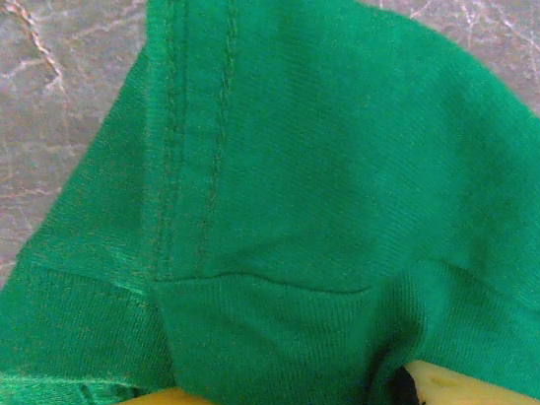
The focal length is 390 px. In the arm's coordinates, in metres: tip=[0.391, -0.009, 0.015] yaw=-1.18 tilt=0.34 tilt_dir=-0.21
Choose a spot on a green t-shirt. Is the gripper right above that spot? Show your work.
Green t-shirt: at (311, 202)
Spot straight below the gripper: (315, 380)
Gap right in the picture ≈ 0.000 m
Gap up in the picture ≈ 0.043 m
Picture right, in the arm's axes = (cos(yaw), sin(yaw)) = (cos(-1.18), sin(-1.18)) = (0.381, -0.925)
Picture up, in the arm's axes = (-sin(yaw), cos(yaw)) = (0.925, 0.381)
Move = gap right × picture right + gap up × picture up = 0.000 × (0.381, -0.925) + 0.043 × (0.925, 0.381) = (0.040, 0.016) m
Target = tip + move = (0.391, -0.009) + (0.040, 0.016) = (0.431, 0.007) m
Distance to move = √(0.040² + 0.016²) = 0.043 m
Lined up (within 0.02 m)? 0.043 ≥ 0.02, so no
